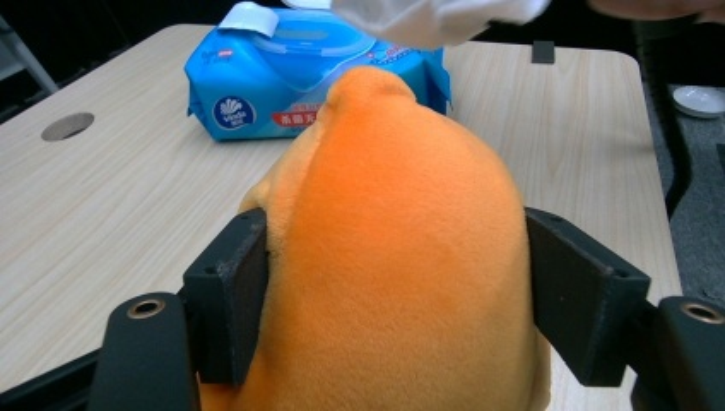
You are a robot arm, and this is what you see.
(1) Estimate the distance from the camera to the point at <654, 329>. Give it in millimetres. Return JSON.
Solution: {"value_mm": 64}
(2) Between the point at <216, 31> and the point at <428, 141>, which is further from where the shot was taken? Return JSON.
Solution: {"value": "point at <216, 31>"}
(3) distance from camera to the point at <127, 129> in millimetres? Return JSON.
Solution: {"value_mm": 359}
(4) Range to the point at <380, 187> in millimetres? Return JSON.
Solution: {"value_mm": 79}
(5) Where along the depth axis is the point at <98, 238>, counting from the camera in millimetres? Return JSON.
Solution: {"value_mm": 262}
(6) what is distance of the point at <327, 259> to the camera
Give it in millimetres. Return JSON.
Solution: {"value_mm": 78}
